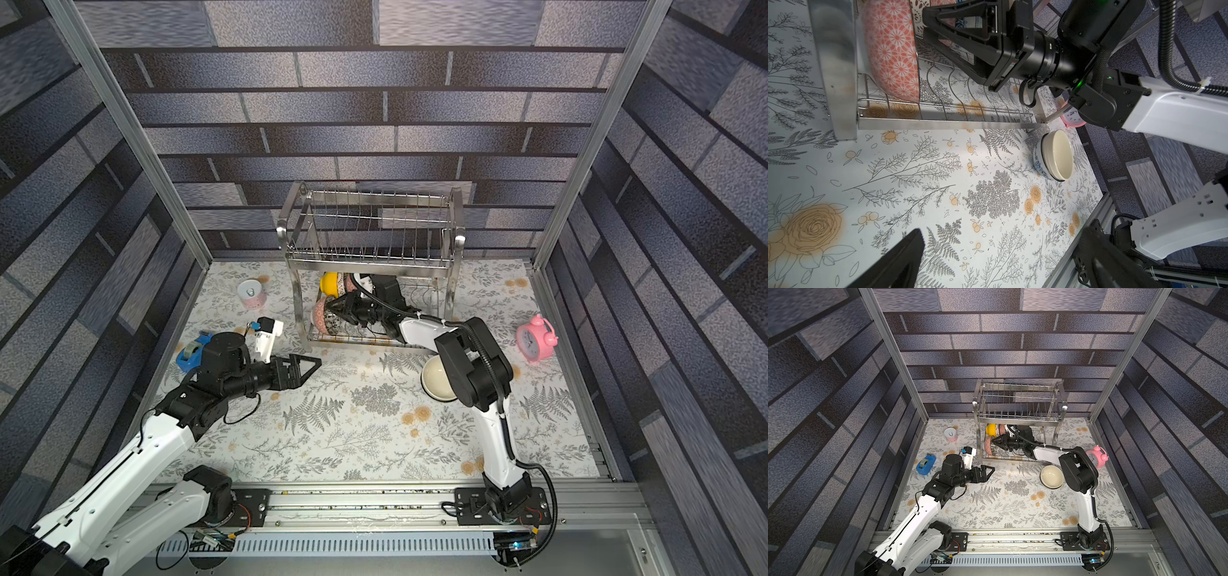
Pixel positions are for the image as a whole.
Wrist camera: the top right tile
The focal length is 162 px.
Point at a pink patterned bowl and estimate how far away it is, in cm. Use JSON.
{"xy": [893, 49], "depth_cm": 15.6}
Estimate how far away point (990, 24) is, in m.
0.168
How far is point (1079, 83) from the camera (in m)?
0.211
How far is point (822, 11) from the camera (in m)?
0.093
